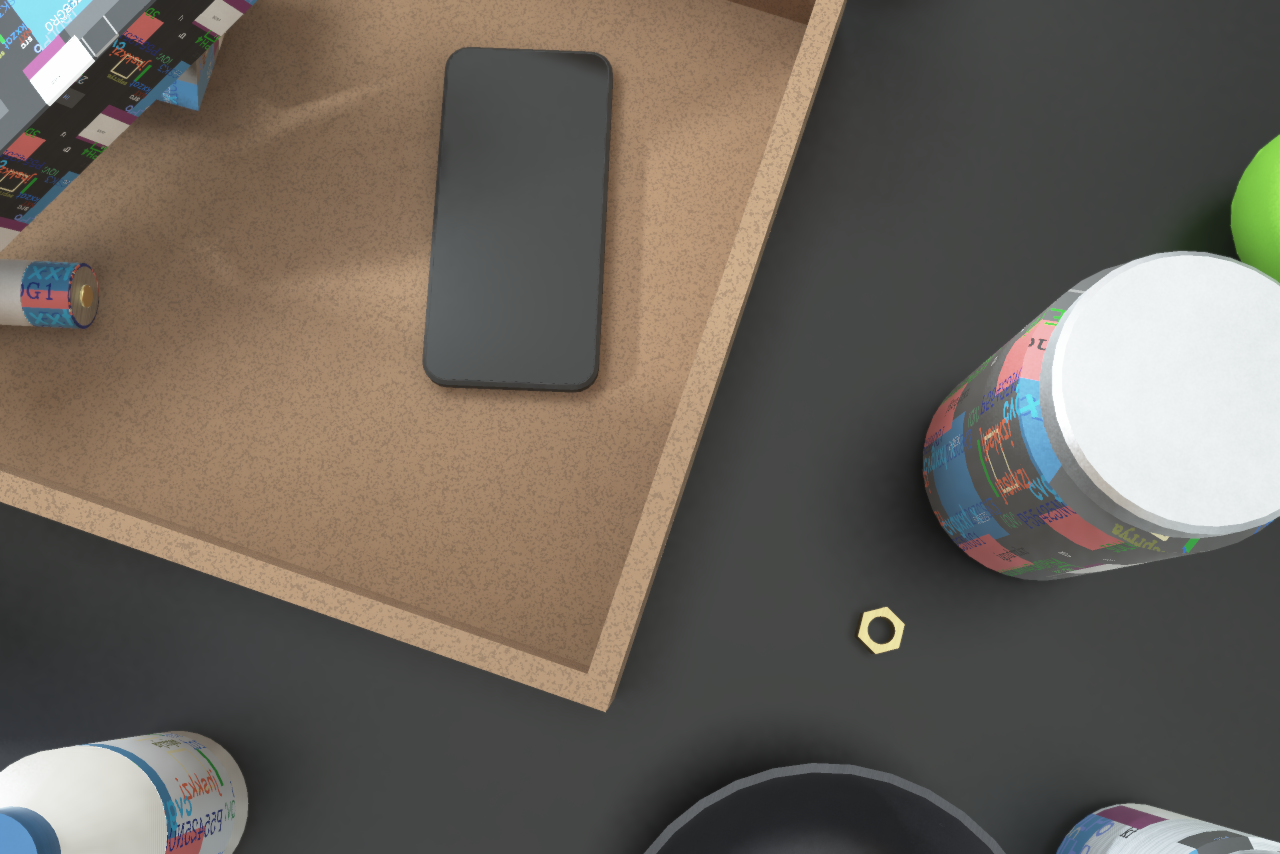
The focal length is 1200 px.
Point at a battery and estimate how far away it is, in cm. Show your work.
Position in the image: (47, 294)
Endpoints: (47, 326), (50, 261)
Span in the image = √((50 - 47)² + (326 - 261)²) = 65 px
Real span ≈ 2.5 cm
Depth = focal length · real span / span in the image = 1200 · 2.5 / 65 = 46.2 cm
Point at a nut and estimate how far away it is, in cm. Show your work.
Position in the image: (893, 625)
Endpoints: (854, 636), (904, 624)
Span in the image = √((904 - 854)² + (636 - 624)²) = 51 px
Real span ≈ 2.0 cm
Depth = focal length · real span / span in the image = 1200 · 2.0 / 51 = 47.1 cm
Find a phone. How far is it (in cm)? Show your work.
Position in the image: (519, 221)
Endpoints: (509, 389), (526, 49)
Span in the image = √((526 - 509)² + (389 - 49)²) = 340 px
Real span ≈ 14.5 cm
Depth = focal length · real span / span in the image = 1200 · 14.5 / 340 = 51.2 cm
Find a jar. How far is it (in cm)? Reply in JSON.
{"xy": [1118, 424], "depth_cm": 33.0}
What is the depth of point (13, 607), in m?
0.468
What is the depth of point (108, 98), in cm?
40.6
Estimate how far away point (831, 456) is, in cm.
47.9
